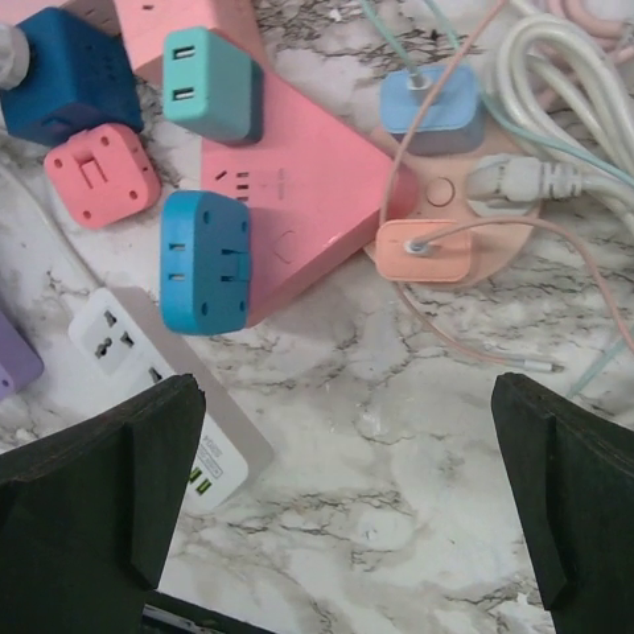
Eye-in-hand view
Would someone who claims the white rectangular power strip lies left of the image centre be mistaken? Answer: no
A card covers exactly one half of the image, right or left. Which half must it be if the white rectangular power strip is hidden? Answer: left
